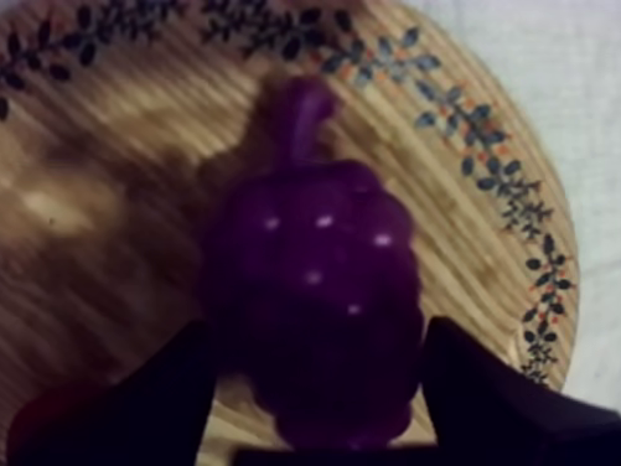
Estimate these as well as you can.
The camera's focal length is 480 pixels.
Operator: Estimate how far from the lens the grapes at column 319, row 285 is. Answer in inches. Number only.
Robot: 4.5
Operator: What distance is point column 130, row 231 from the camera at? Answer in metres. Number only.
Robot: 0.157
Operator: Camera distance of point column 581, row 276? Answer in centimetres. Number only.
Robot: 20.6
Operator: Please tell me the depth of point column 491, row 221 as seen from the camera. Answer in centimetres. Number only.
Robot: 17.7
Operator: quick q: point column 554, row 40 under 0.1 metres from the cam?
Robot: No
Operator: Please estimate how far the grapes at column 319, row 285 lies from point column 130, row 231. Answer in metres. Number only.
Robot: 0.077
